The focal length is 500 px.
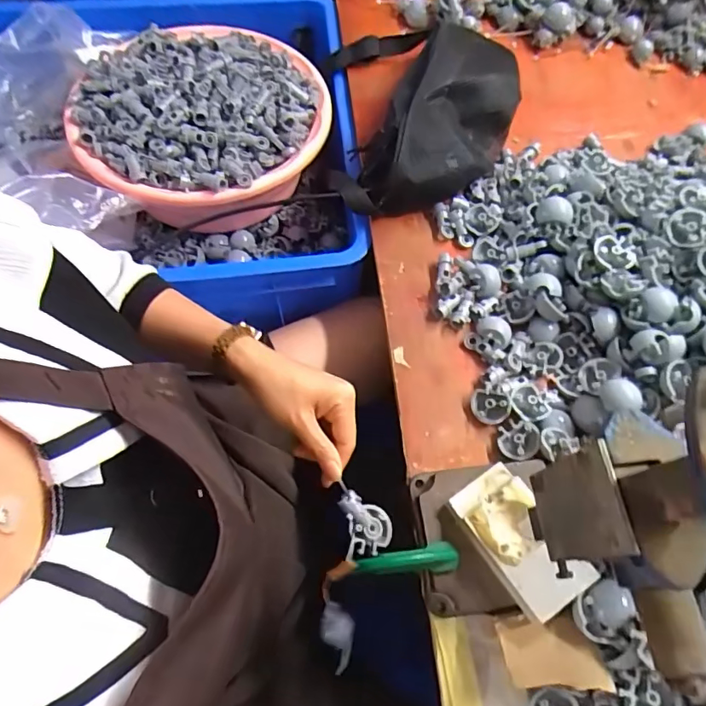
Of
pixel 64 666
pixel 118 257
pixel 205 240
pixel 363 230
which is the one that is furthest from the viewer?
pixel 205 240

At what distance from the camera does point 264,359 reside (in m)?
0.421

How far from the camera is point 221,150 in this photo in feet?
2.033

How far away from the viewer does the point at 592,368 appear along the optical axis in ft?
1.555

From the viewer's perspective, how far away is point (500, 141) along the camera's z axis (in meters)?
0.603

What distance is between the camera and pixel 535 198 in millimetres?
559

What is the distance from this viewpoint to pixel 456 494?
0.416 meters

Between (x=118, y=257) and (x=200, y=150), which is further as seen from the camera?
(x=200, y=150)

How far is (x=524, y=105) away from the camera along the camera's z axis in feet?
2.196

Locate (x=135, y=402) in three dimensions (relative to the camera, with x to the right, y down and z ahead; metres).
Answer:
(-0.131, 0.030, 0.301)

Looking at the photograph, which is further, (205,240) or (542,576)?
(205,240)

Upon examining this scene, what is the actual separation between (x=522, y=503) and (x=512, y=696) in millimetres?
152

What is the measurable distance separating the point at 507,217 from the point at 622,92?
318 millimetres

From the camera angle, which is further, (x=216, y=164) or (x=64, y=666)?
(x=216, y=164)

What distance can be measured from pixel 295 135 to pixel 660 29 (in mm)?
596

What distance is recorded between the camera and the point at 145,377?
32.5cm

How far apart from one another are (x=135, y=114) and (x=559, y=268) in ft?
1.847

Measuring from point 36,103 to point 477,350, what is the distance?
899 mm

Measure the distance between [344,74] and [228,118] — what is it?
212 millimetres

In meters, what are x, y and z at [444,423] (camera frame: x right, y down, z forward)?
(0.090, 0.069, 0.490)

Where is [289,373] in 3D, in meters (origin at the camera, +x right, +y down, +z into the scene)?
(-0.053, 0.017, 0.418)

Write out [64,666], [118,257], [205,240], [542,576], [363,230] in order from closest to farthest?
[64,666]
[542,576]
[118,257]
[363,230]
[205,240]

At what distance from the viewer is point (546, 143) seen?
65.6 cm
